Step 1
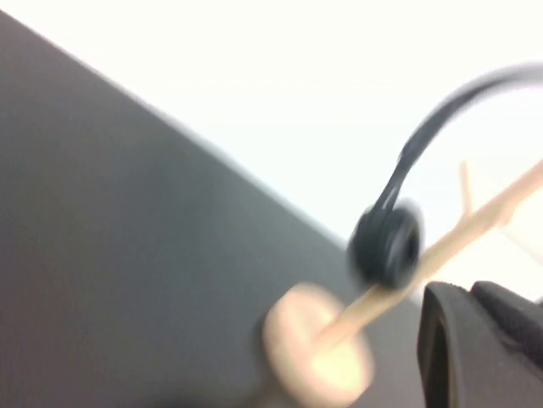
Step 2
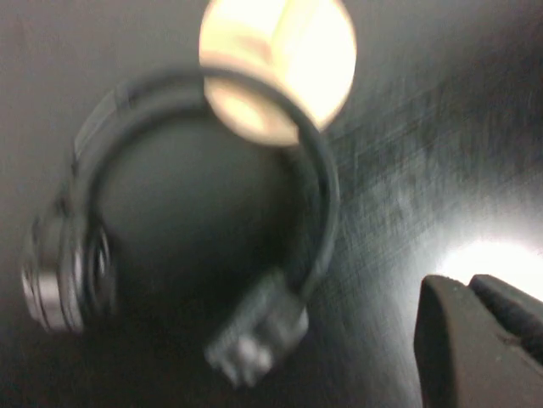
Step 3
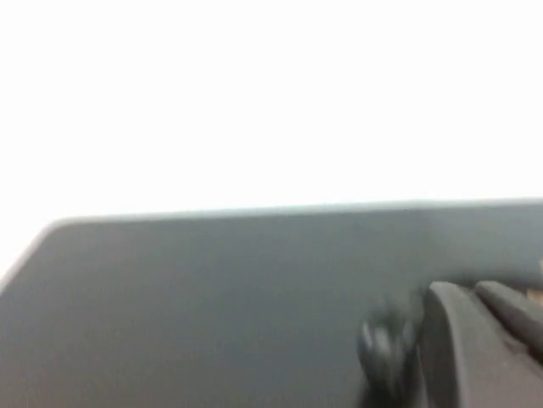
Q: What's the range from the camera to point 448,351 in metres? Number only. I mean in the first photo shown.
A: 0.086
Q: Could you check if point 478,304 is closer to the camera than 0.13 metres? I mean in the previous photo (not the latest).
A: Yep.
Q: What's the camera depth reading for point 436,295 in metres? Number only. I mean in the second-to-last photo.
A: 0.106
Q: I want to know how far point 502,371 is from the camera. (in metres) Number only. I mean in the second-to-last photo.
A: 0.075
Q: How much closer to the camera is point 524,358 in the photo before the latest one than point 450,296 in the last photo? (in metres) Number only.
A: 0.024
